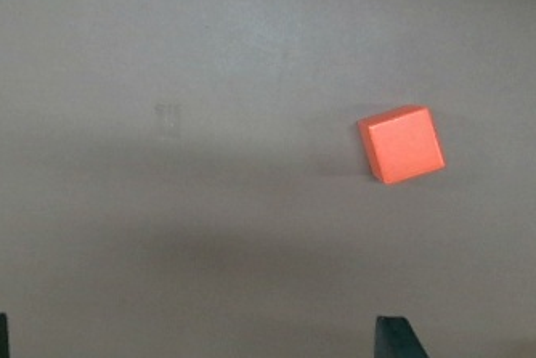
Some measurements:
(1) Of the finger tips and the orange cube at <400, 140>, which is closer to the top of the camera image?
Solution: the orange cube at <400, 140>
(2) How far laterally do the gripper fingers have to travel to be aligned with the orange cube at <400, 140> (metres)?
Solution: 0.139 m to the right
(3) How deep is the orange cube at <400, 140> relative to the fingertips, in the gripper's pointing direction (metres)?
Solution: 0.319 m
